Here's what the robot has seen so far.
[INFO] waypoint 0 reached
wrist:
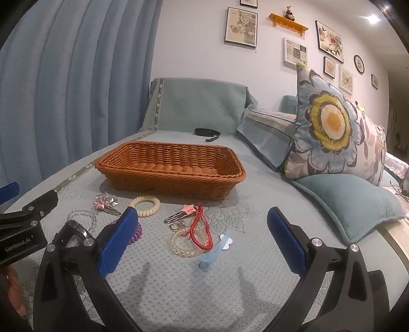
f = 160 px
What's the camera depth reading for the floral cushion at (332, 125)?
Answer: Roughly 336 mm from the viewpoint.
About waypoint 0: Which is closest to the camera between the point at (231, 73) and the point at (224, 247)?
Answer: I'd say the point at (224, 247).
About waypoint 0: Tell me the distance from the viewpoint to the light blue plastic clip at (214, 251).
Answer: Roughly 184 mm from the viewpoint.
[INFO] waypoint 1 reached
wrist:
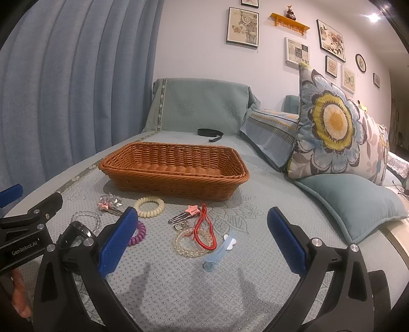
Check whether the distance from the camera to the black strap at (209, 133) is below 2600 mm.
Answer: Yes.
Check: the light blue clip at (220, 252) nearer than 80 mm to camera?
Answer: No.
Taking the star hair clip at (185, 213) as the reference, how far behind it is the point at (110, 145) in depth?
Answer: by 537 mm
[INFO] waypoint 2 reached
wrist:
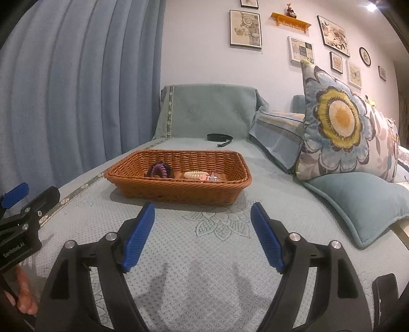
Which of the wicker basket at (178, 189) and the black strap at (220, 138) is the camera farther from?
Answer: the black strap
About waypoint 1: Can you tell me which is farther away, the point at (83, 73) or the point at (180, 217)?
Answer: Looks like the point at (83, 73).
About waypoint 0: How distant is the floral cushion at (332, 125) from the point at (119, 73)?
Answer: It's about 1047 mm.
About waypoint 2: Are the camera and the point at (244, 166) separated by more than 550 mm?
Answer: No.
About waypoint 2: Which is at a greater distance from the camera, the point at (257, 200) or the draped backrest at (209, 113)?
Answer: I'd go with the draped backrest at (209, 113).
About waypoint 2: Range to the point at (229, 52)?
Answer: Its depth is about 1159 mm.
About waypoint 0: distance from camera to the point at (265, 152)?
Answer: Around 639 mm.
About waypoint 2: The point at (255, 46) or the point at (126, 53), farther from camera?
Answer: The point at (255, 46) sits farther back.
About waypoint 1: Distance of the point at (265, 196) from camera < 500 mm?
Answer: Yes.
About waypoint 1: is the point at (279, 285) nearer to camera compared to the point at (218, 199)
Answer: Yes.
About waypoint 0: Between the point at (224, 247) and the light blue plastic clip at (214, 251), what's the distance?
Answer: Best guess: 14 mm.
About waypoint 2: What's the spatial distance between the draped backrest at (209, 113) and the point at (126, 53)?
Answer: approx 757 mm
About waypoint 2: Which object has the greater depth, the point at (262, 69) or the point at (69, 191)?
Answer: That would be the point at (262, 69).
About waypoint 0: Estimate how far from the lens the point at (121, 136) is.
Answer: Its depth is about 897 mm.
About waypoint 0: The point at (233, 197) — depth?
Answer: Around 317 mm.
